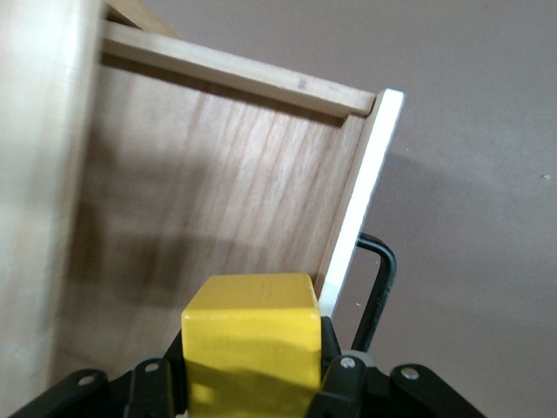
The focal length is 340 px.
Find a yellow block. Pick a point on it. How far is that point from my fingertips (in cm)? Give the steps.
Where the fingertips would meet: pixel (258, 333), depth ≈ 16.4 cm
Yellow block: pixel (252, 326), depth ≈ 12.1 cm
Forward = object depth − fingertip depth = 12.1 − 16.4 = -4.3 cm
Right of the fingertips ≈ 0.1 cm
Down from the fingertips ≈ -1.8 cm
Total distance = √(forward² + right² + down²) = √((-4.3)² + 0.1² + (-1.8)²) = 4.7 cm
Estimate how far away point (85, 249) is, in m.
0.225
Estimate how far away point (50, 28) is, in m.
0.139
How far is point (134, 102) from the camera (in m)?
0.207
